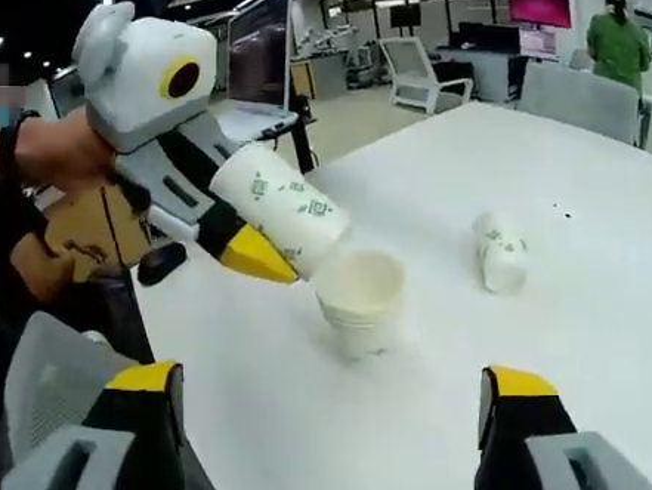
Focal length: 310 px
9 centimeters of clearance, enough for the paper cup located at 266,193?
Yep.
